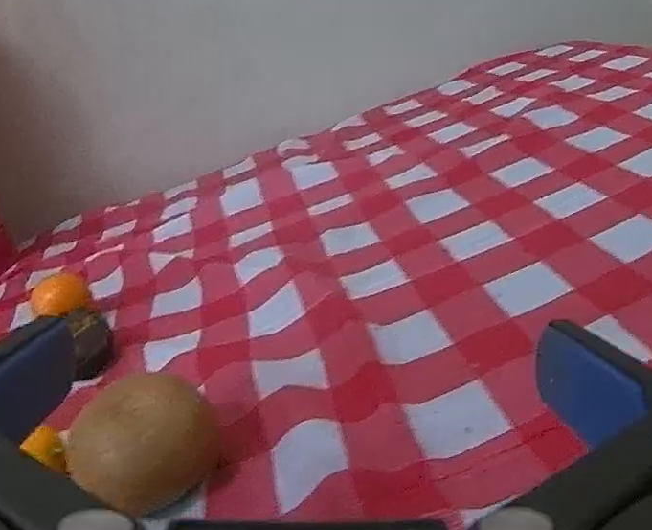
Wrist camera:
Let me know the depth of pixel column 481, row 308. The depth is 29.9 cm.
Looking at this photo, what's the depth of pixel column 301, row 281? Approximately 36.6 cm.
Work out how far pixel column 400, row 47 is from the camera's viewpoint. About 67.0 cm.
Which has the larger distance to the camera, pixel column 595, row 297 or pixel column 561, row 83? Pixel column 561, row 83 is deeper.
